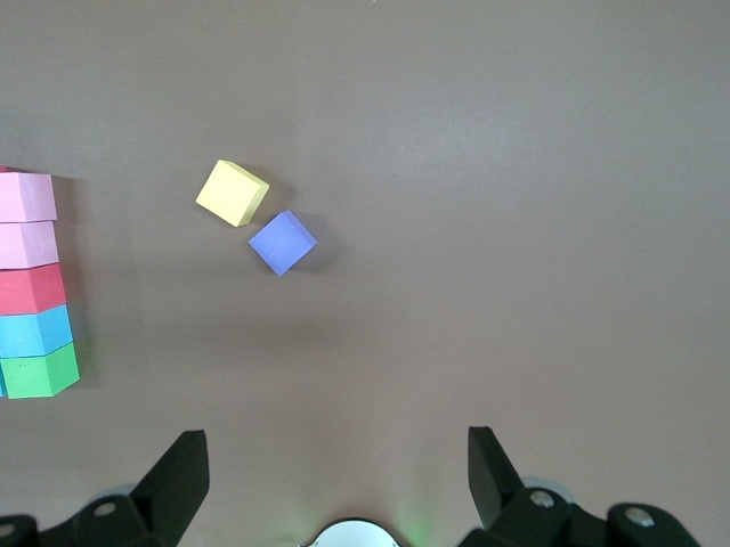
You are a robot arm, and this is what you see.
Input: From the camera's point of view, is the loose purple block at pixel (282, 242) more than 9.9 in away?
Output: Yes.
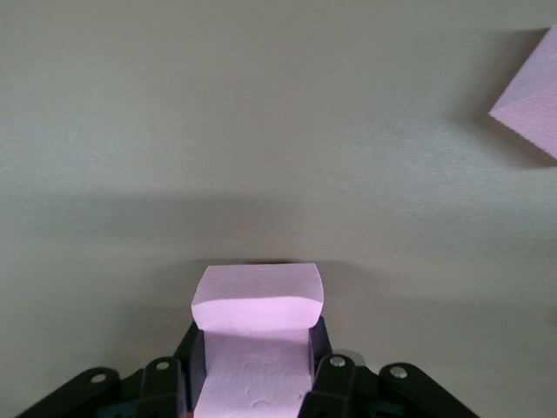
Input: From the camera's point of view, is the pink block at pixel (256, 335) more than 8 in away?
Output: No.
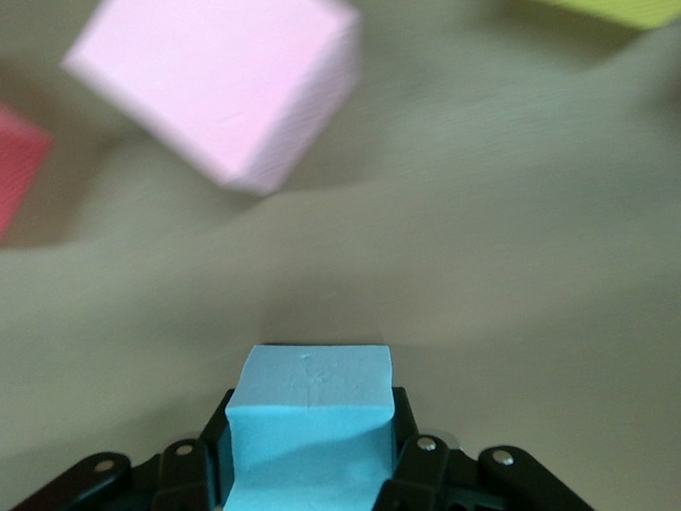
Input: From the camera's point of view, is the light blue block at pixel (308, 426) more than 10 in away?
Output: No.
